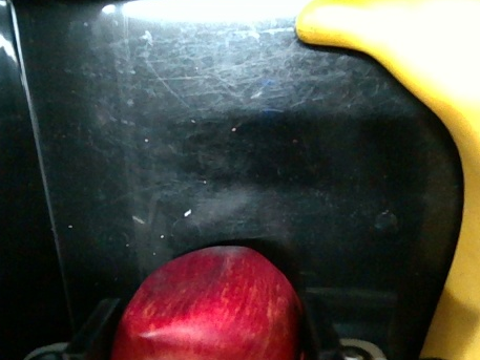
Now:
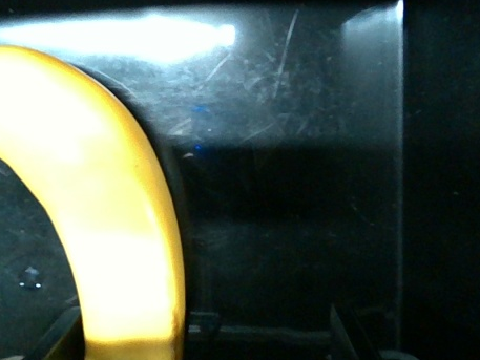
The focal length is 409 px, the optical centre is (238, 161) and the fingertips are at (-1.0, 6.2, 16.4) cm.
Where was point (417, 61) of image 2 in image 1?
out of view
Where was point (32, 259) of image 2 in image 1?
[389, 204]
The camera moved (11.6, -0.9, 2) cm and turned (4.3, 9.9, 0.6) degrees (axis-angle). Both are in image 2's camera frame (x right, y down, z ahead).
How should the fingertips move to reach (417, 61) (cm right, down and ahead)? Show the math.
Match in image 1: out of view, so can't triangulate
Depth by eye ≈ 14.6 cm
Right of the camera = (x − centre x) × depth / focal length = (417 − 238) × 14.6 / 409 = 6.4 cm
Down from the camera = (y − centre y) × depth / focal length = (61 − 161) × 14.6 / 409 = -3.6 cm
From the fingertips = (right, down, depth) − fingertips = (6.4, -3.6, 14.6) − (-1.0, 6.2, 16.4) = (7.4, -9.8, -1.8) cm
Would the fingertips close on that exact spot? no
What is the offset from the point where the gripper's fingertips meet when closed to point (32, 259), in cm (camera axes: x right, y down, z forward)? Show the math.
Match in image 1: (389, 204)
Lens distortion: small
Without the rotation = (389, 204) rotated by (-4.3, -9.9, -0.6) degrees = (314, 231)
Disparity in x = 314 − 32 = 282 px
Pixels from centre = 314 − 238 = 76 px
Depth = (focal length × move right − pixels from centre × move ahead) / disparity = (409 × 11.6 − 76 × 2) / 282 = (4744.4 − 152) / 282 = 4592.4 / 282 = 16.3 cm
Right of the camera = (x − centre x) × depth / focal length = (32 − 238) × 16.3 / 409 = -8.2 cm
Down from the camera = (y − centre y) × depth / focal length = (259 − 161) × 16.3 / 409 = 3.9 cm
From the fingertips = (right, down, depth) − fingertips = (-8.2, 3.9, 16.3) − (-1.0, 6.2, 16.4) = (-7.2, -2.3, -0.1) cm
Would the fingertips close on that exact spot? no
